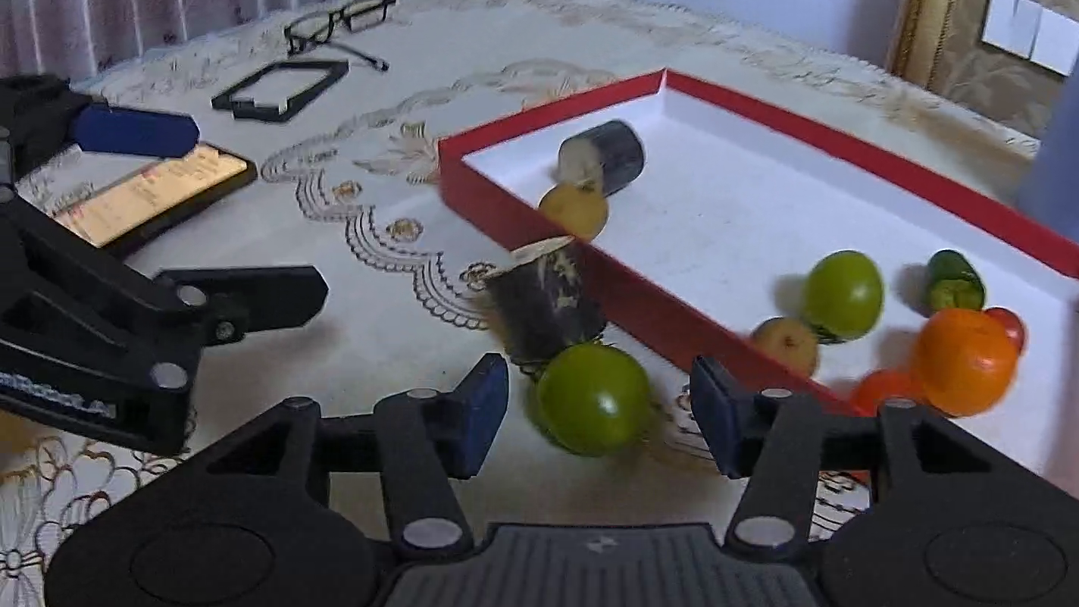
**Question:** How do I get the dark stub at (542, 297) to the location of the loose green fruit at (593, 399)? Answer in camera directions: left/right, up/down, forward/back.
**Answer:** right 1.6 cm, down 2.7 cm, back 2.3 cm

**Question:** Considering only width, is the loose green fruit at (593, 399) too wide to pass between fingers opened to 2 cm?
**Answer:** yes

